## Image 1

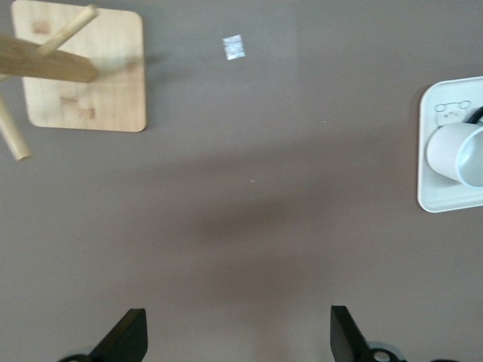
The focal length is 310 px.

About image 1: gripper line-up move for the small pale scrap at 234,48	2.7 cm left, 24.9 cm up
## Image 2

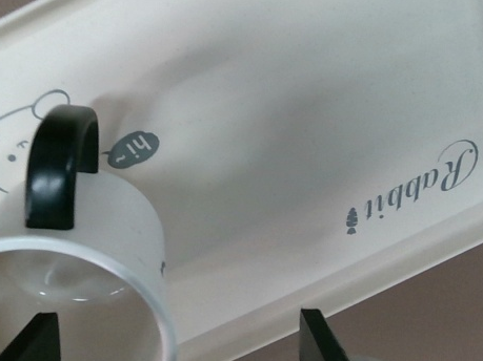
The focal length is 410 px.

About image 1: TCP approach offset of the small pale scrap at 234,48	30.2 cm
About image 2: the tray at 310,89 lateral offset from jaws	6.2 cm right
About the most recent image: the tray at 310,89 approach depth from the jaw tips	5.2 cm
